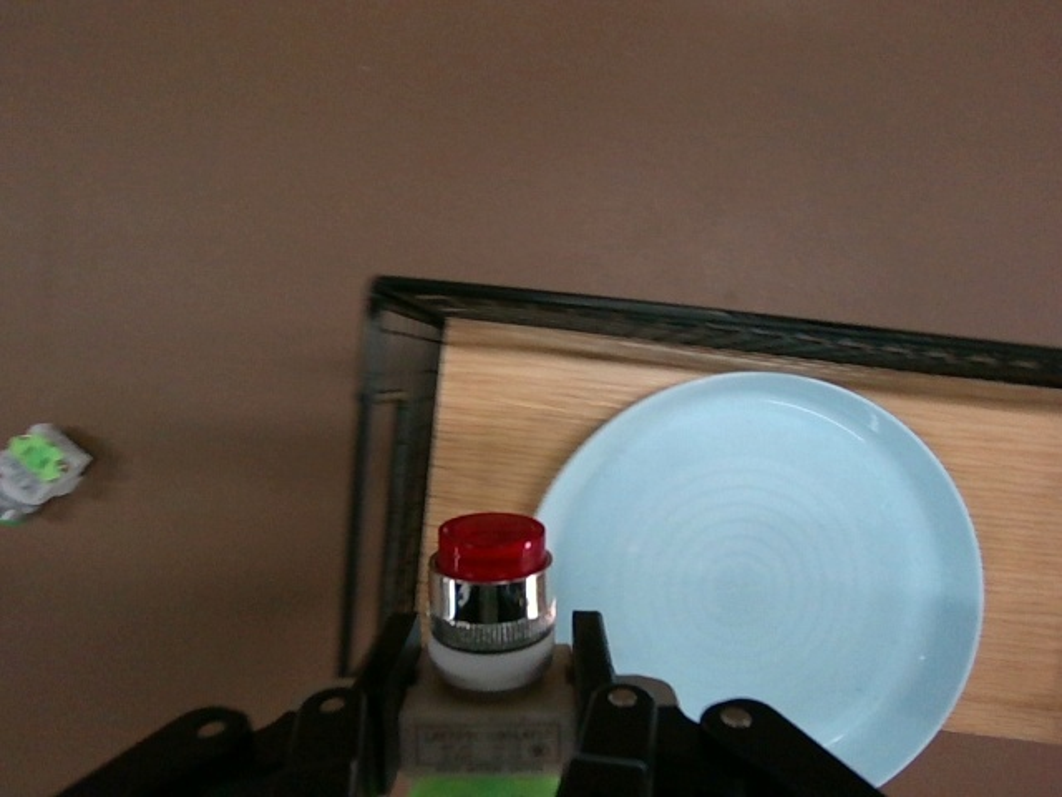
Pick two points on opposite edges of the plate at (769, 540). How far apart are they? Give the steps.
Actual span ~ 18.4 cm
Edges: (560, 475), (980, 631)
Span in pixels = sqrt((980 - 560)**2 + (631 - 475)**2) = 448 px
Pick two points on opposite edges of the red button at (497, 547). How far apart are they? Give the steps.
Actual span ~ 2.3 cm
Edges: (438, 547), (545, 547)
Span in pixels = 545 - 438 = 107 px
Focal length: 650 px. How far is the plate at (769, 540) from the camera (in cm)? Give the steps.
Distance = focal length * actual span / span in pixels = 650 * 18.4 / 448 = 26.7 cm
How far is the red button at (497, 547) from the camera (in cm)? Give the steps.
Distance = focal length * actual span / span in pixels = 650 * 2.3 / 107 = 14.0 cm
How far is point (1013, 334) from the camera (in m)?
0.421
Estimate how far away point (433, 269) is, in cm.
42.1
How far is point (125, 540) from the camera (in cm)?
43.6
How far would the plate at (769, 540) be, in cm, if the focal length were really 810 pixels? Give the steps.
Distance = focal length * actual span / span in pixels = 810 * 18.4 / 448 = 33.3 cm
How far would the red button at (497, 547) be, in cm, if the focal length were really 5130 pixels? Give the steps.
Distance = focal length * actual span / span in pixels = 5130 * 2.3 / 107 = 110.3 cm
